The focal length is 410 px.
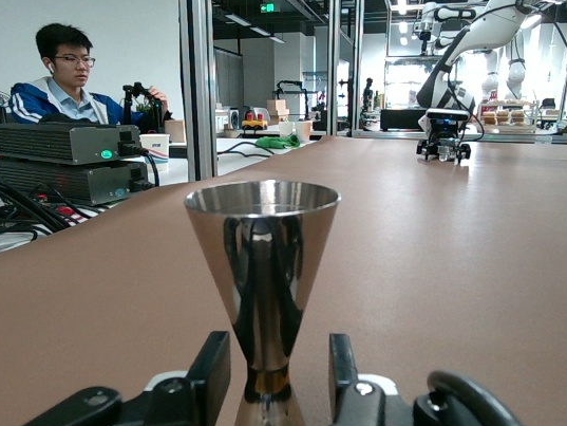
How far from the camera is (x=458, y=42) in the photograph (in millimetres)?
1066

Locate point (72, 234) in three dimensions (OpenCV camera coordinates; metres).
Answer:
(-0.243, 0.024, 0.481)

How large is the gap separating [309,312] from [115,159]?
0.506 m

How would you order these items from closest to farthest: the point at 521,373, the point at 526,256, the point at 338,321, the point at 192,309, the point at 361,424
the point at 361,424 → the point at 521,373 → the point at 338,321 → the point at 192,309 → the point at 526,256

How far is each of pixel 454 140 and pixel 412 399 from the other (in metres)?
0.981

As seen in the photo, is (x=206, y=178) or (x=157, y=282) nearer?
(x=157, y=282)

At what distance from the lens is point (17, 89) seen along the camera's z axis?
4.738 ft

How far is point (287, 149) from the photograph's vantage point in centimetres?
150.3

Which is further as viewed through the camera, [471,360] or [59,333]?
[59,333]

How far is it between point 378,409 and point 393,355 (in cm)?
14.6

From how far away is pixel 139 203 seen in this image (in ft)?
2.003

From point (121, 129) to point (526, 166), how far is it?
3.014 ft

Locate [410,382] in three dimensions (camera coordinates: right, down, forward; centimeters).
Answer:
(6.9, 9.2, 21.8)

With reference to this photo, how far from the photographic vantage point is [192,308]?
0.306 metres

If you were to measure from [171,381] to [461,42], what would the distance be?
1179 millimetres

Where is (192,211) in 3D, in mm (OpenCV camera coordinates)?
(-26, 0, 117)

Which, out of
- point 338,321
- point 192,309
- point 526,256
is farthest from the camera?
point 526,256

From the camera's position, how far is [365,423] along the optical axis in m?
0.096

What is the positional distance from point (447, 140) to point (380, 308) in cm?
89.0

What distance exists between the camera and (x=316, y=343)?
25.7 centimetres

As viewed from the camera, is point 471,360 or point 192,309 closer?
point 471,360

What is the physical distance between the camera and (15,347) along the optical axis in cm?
26.0

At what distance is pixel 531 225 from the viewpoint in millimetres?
498
